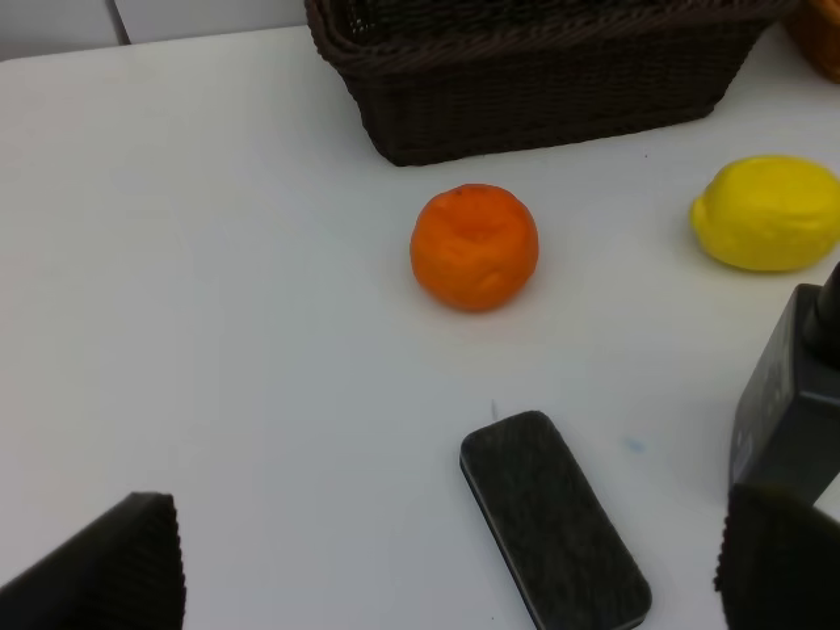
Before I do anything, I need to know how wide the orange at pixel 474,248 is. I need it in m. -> Roughly 0.077 m.
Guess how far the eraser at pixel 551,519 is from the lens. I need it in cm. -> Roughly 39.9 cm.
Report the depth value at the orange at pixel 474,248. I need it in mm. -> Roughly 454 mm.
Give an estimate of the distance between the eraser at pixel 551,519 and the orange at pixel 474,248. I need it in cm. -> Roughly 15.5 cm.
